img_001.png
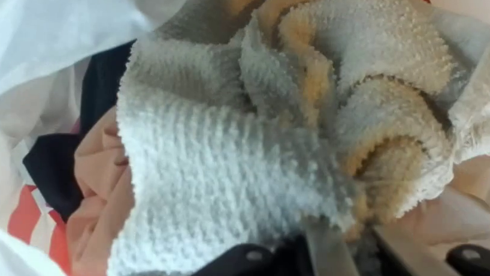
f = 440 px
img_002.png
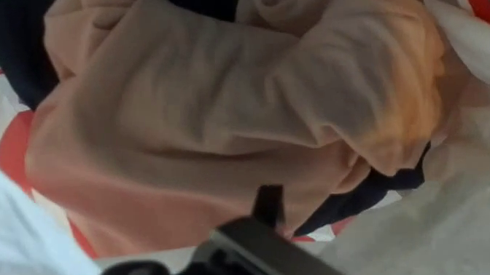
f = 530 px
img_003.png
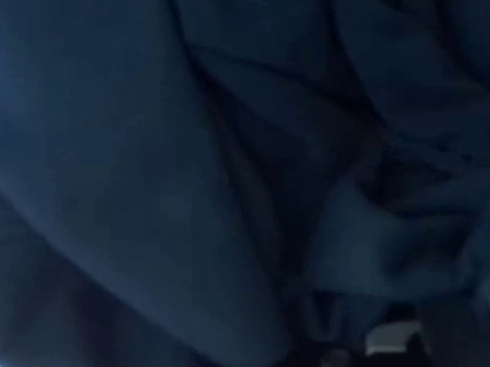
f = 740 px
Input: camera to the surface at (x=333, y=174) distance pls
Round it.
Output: 15 centimeters.
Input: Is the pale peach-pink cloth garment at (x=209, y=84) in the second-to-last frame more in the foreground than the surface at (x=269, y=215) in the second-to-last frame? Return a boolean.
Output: False
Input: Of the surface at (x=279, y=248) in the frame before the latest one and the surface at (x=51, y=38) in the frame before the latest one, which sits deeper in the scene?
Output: The surface at (x=51, y=38) in the frame before the latest one.
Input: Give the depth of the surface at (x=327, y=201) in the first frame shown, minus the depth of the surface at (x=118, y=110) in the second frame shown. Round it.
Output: -12 centimeters.
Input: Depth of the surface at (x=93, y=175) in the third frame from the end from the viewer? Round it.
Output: 28 centimeters.
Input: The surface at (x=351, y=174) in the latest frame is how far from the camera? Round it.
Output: 15 centimeters.
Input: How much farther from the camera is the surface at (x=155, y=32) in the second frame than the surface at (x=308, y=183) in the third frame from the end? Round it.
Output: 13 centimeters.
